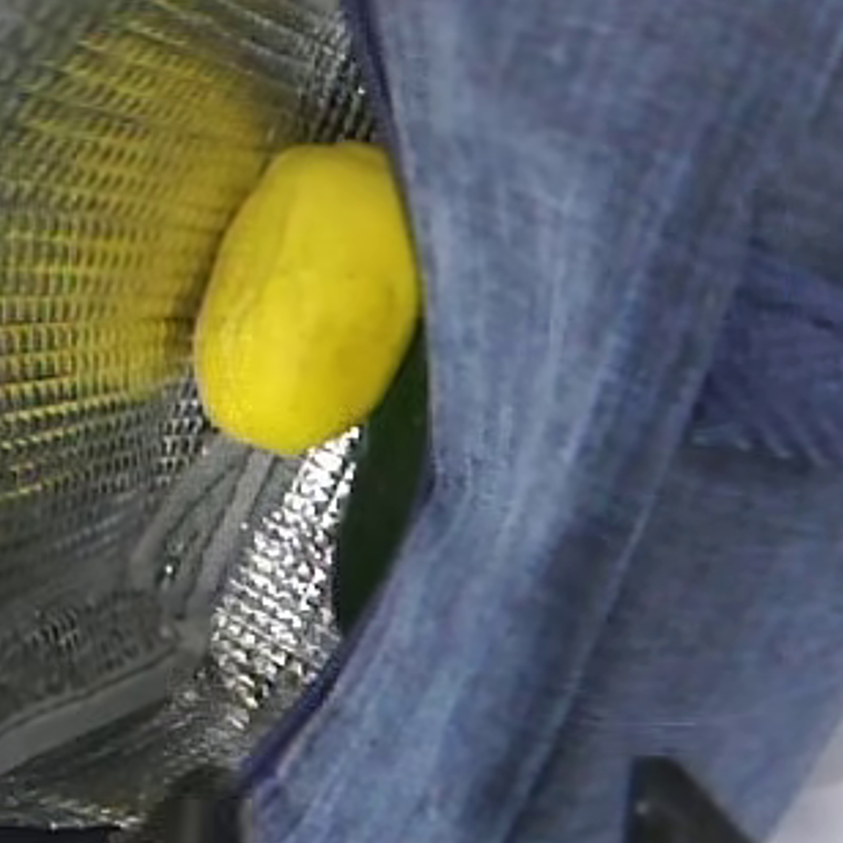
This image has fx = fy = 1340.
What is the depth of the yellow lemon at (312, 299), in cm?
29.3
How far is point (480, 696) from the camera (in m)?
0.137
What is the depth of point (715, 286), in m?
0.124
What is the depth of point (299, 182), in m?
0.287
